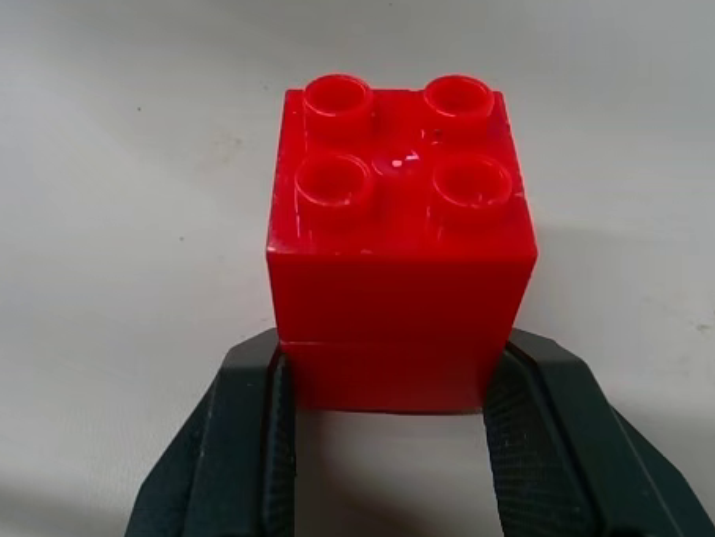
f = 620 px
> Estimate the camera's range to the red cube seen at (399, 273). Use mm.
Close to 72 mm.
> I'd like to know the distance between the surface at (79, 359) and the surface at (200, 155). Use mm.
Looks like 48 mm.
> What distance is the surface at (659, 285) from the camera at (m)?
It's 0.113 m away.
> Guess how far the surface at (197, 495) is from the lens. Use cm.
6.1 cm, roughly.
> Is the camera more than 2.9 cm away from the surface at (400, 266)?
Yes.
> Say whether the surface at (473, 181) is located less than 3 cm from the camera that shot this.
No.
